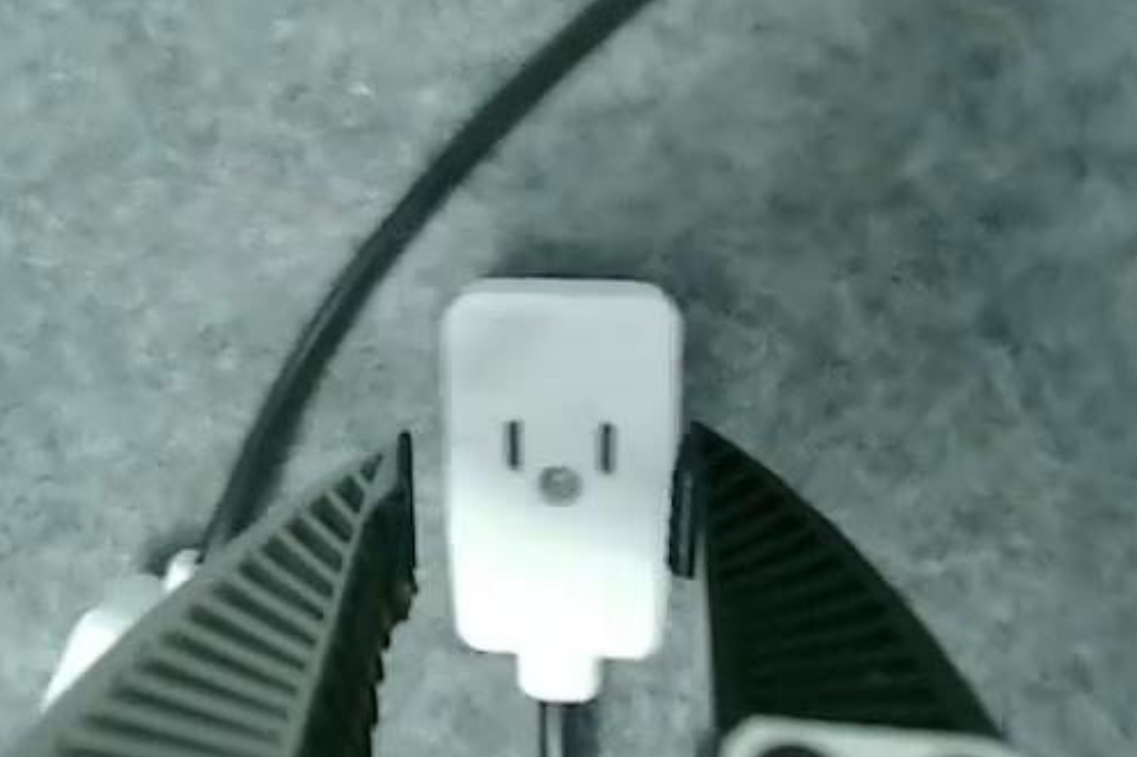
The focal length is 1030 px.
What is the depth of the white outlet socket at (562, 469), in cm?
14.2
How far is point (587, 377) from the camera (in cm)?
13.1
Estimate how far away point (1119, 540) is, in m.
0.148
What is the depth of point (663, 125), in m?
0.148
